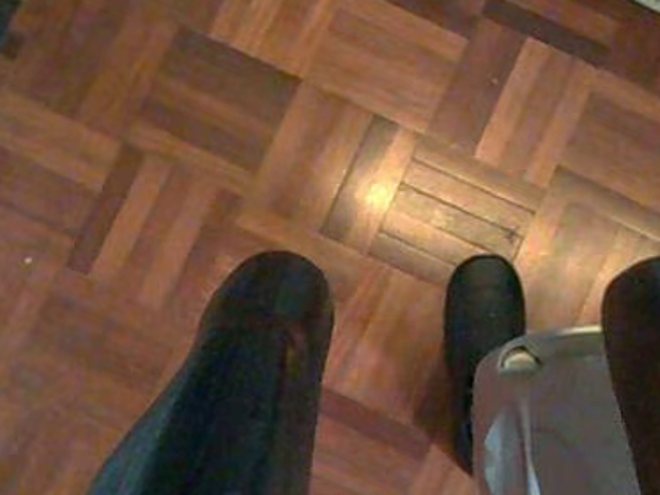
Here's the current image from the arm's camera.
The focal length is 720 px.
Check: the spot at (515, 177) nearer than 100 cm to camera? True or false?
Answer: true
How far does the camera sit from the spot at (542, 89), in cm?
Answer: 63.2 cm
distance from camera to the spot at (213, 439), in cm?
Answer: 6.5 cm
